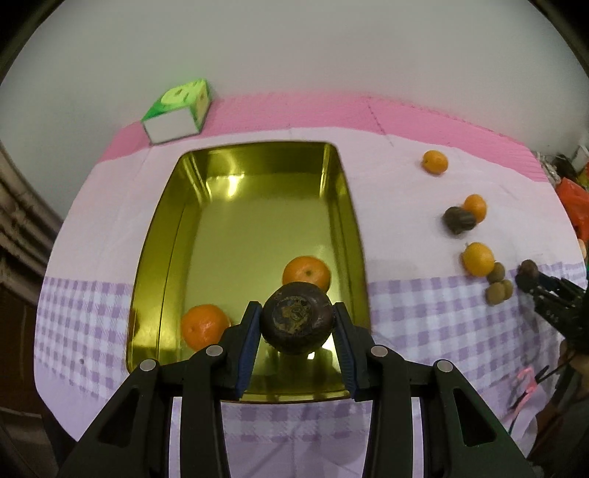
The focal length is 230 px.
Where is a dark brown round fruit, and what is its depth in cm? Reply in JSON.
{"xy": [297, 319], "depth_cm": 10.5}
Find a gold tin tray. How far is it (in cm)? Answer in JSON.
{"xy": [240, 210], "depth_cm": 23.7}
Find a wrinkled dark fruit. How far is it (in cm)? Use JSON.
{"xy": [459, 220], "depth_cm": 20.7}
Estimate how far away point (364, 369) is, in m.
0.070
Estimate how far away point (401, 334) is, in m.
0.175
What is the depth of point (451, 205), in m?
0.249
